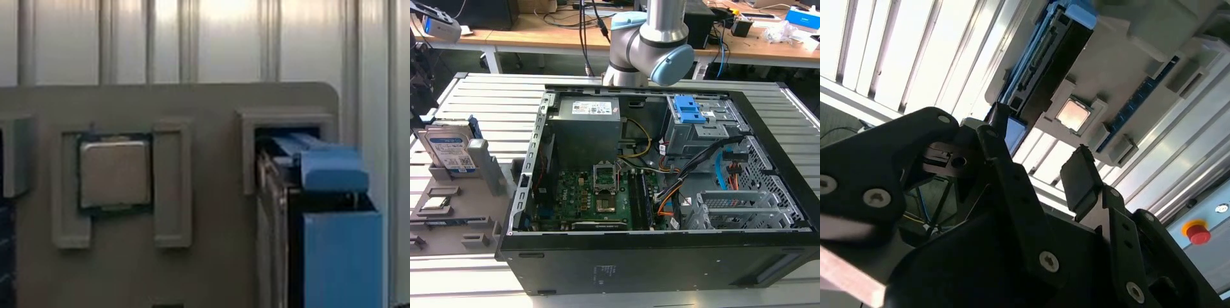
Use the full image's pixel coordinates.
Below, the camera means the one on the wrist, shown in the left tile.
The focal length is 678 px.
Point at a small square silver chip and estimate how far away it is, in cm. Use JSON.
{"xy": [118, 172], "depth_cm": 31.3}
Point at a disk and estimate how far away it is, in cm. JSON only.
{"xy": [324, 244], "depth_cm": 17.2}
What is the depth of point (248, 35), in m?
0.334
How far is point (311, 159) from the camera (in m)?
0.176
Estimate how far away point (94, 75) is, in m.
0.331
